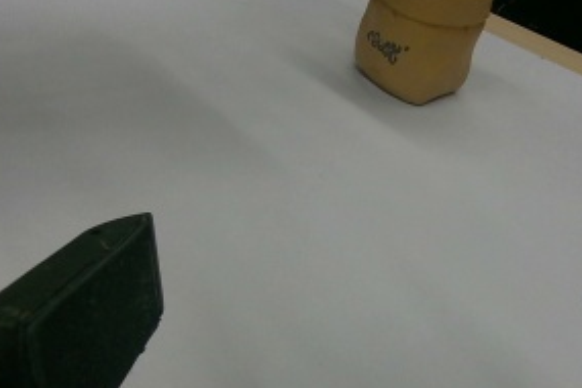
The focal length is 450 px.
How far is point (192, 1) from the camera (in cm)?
39.6
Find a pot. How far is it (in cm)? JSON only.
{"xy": [423, 25], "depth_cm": 27.3}
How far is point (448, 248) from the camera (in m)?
0.219
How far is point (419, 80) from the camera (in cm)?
29.5
